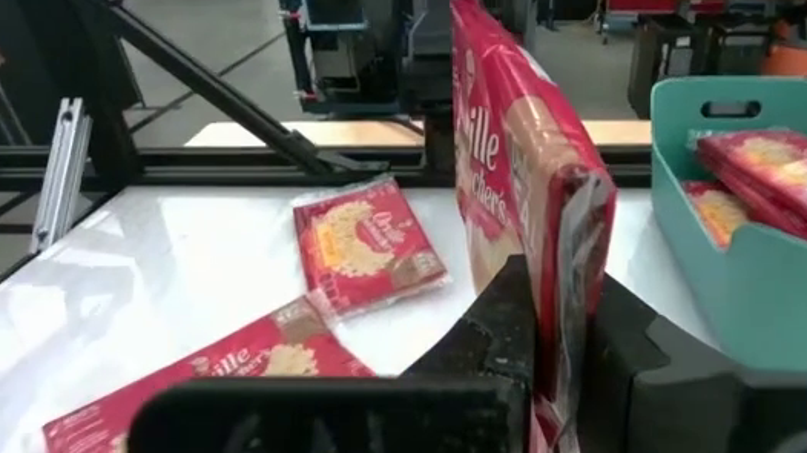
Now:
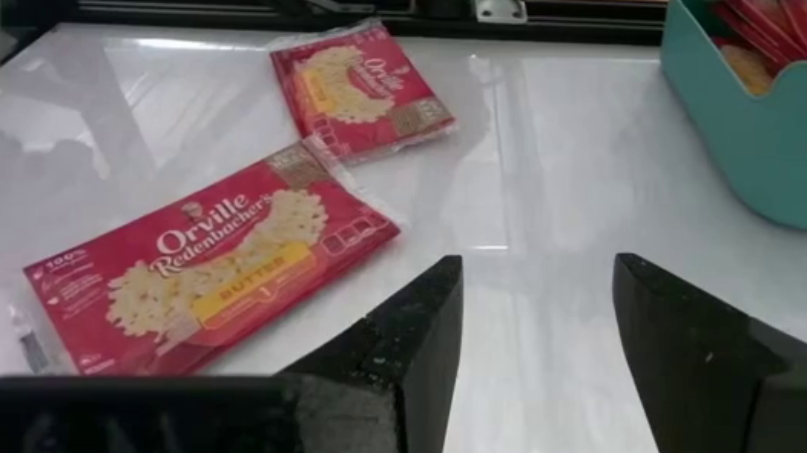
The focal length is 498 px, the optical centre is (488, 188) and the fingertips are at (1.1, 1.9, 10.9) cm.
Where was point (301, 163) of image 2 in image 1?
[302, 317]
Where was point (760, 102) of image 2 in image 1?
[726, 259]
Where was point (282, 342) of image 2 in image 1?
out of view
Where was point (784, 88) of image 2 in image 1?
[739, 248]
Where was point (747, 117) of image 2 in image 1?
[721, 272]
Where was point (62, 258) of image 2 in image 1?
[77, 415]
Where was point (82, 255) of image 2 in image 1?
[95, 411]
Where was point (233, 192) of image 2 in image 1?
[238, 347]
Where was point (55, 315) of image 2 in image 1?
out of view
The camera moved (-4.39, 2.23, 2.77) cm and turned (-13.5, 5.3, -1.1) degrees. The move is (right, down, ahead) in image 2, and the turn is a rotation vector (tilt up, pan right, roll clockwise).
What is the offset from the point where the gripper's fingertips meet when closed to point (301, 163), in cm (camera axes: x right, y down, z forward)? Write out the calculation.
Same point in image 1: (302, 317)
Lens distortion: small
Without the rotation = (302, 317) rotated by (13.5, -5.3, 1.1) degrees = (253, 195)
Parallax in x = 253 - 301 = -48 px
Pixels from centre = 253 - 488 = -235 px
Depth = (focal length * move right - pixels from centre * move ahead) / parallax = (498 * (-4.39) - (-235) * 2.77) / (-48) = (-2186.22 - (-650.95)) / (-48) = -1535.27 / (-48) = 32.0 cm
Right of the camera = (x - centre x) * depth / focal length = (301 - 488) * 32.0 / 498 = -12.0 cm
Down from the camera = (y - centre y) * depth / focal length = (163 - 188) * 32.0 / 498 = -1.6 cm
From the fingertips = (right, down, depth) - fingertips = (-12.0, -1.6, 32.0) - (1.1, 1.9, 10.9) = (-13.1, -3.5, 21.1) cm
If I closed now, would that point be between the fingertips? no
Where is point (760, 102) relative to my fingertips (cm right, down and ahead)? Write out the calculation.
Same point in image 1: (726, 259)
Lens distortion: small
Without the rotation = (726, 259) rotated by (13.5, -5.3, 1.1) degrees = (670, 144)
Parallax in x = 670 - 760 = -90 px
Pixels from centre = 670 - 488 = 182 px
Depth = (focal length * move right - pixels from centre * move ahead) / parallax = (498 * (-4.39) - 182 * 2.77) / (-90) = (-2186.22 - 504.14) / (-90) = -2690.36 / (-90) = 29.9 cm
Right of the camera ≈ 16.5 cm
Down from the camera ≈ -5.2 cm
From the fingertips = (right, down, depth) - fingertips = (16.5, -5.2, 29.9) - (1.1, 1.9, 10.9) = (15.4, -7.1, 19.0) cm
If I closed now, would that point be between the fingertips? no
